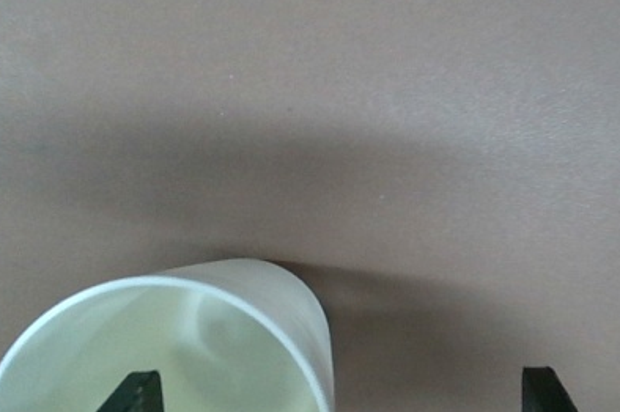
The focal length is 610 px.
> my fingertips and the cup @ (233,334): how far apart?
Estimated at 5.7 centimeters.
